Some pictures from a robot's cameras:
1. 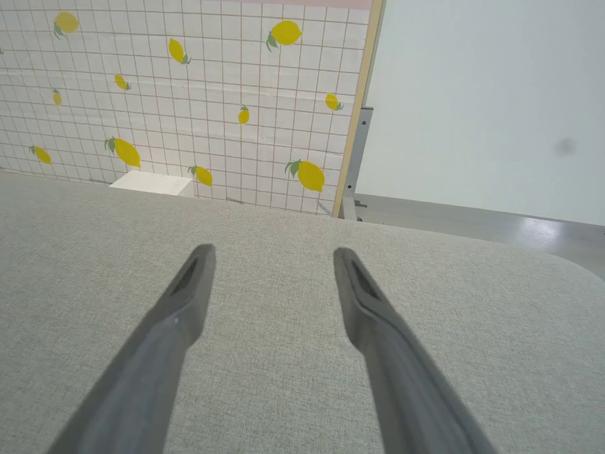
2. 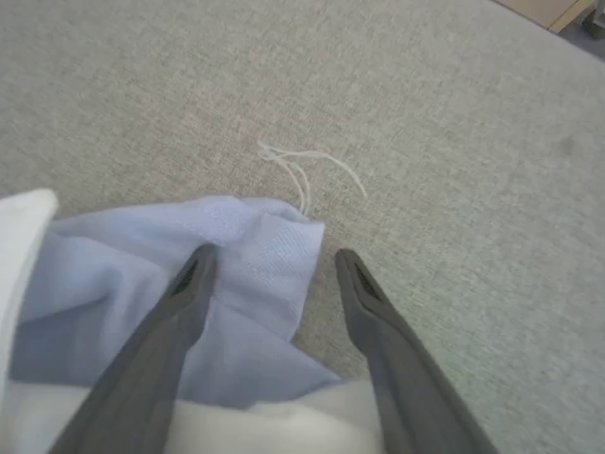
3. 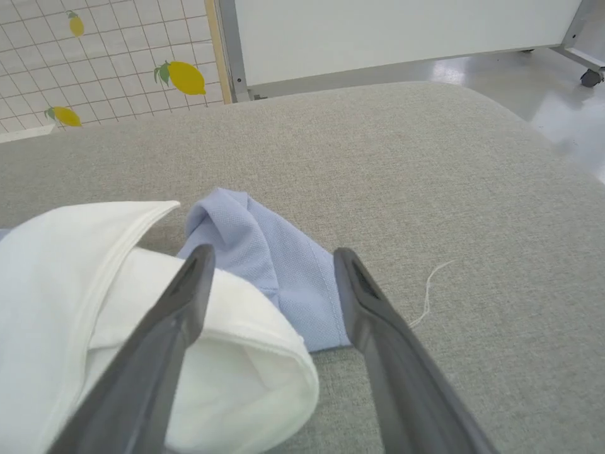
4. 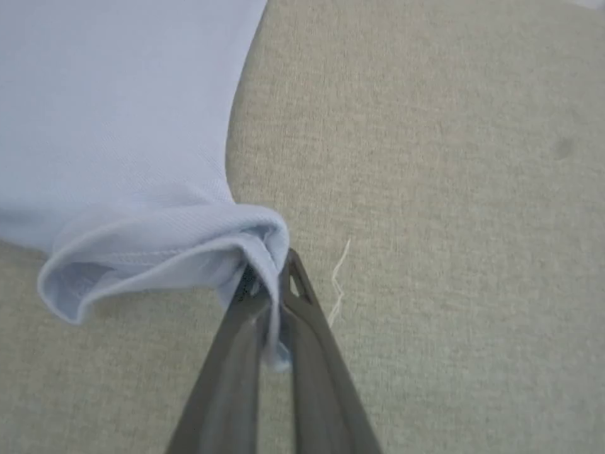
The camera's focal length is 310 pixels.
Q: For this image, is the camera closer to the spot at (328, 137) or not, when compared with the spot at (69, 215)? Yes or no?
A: no
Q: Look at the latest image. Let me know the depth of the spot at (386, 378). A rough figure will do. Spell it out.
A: fourteen centimetres
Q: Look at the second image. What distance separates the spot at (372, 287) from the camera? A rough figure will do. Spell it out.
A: nine centimetres
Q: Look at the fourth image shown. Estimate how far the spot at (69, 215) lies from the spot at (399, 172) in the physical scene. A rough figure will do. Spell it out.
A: sixteen centimetres
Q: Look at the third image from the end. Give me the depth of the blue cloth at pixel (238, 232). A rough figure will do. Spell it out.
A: eleven centimetres
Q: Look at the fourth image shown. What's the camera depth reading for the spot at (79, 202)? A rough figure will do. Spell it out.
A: thirteen centimetres
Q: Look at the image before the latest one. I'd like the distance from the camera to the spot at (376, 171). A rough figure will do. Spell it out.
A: twenty-six centimetres
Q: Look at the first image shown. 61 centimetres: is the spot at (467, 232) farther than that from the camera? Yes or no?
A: yes
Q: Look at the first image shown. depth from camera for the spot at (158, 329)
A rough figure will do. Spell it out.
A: eight centimetres
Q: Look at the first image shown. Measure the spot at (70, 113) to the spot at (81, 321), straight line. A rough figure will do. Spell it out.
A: ninety-five centimetres
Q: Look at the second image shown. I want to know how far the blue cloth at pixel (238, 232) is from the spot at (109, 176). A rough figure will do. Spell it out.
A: five centimetres
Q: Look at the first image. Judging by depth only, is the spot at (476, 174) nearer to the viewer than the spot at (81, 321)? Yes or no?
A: no
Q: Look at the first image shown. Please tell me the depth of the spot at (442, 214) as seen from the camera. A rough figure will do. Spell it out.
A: one hundred nineteen centimetres
